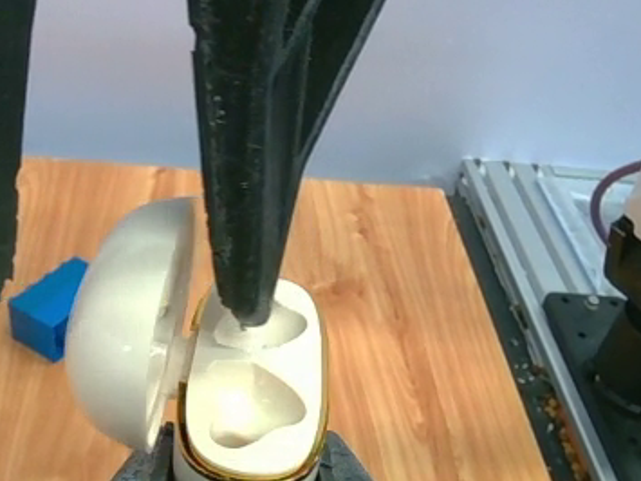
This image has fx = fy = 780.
Query: What's the real length of the hinged white lid, longest dimension in cm? Return JSON.
Result: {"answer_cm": 3.6}
Query: How wide is the hinged white lid where the fingers would close on it in cm? Return JSON.
Result: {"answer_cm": 1.7}
Query: Camera-to-white charging case range in cm? Return JSON.
Result: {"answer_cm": 11.9}
